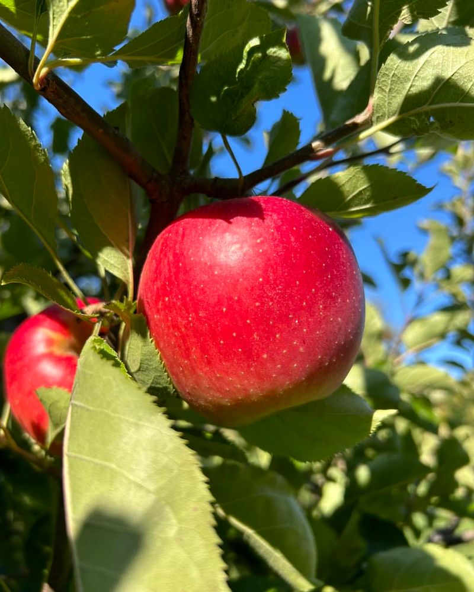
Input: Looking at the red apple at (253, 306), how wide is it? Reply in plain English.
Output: roughly 7.3 cm
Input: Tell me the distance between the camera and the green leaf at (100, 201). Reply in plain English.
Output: Its depth is about 33.2 cm.
